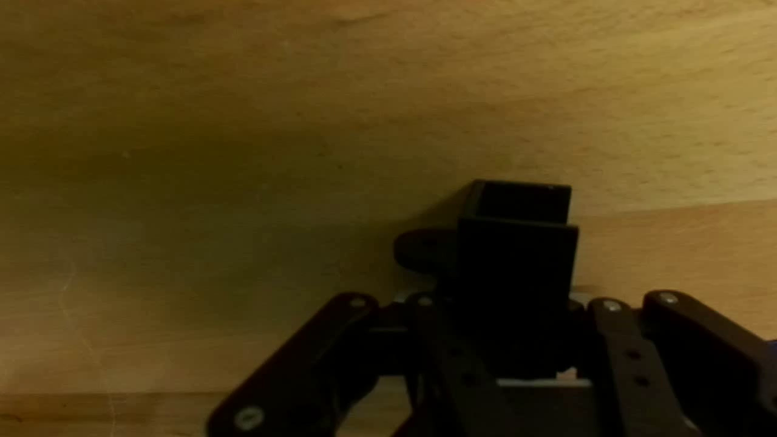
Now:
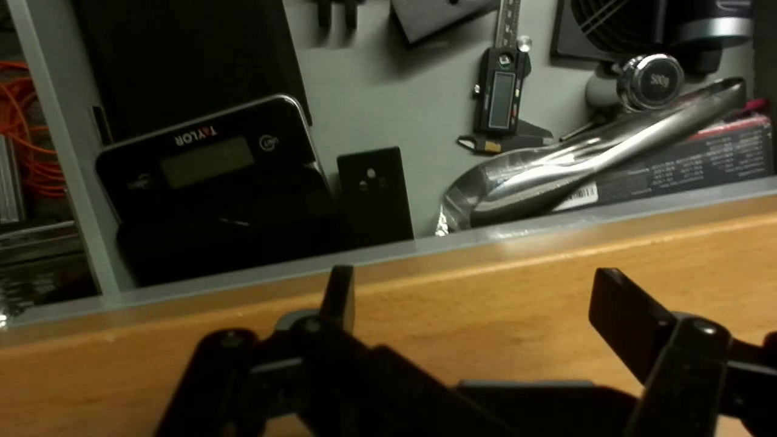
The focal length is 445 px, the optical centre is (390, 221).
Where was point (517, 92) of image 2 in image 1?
out of view
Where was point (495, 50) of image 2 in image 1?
out of view
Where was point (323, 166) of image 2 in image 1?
out of view
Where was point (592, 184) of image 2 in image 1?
out of view
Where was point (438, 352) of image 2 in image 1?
[221, 49]
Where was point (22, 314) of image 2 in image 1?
out of view
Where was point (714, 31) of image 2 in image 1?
out of view
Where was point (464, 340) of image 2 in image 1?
[254, 28]
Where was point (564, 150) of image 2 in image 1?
out of view
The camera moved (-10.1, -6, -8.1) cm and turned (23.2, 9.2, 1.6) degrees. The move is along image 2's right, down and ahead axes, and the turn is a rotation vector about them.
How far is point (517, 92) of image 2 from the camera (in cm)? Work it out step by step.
In image 1: out of view, so can't triangulate
Depth ≈ 32.9 cm
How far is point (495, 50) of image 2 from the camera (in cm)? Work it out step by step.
In image 1: out of view, so can't triangulate
Depth ≈ 32.3 cm
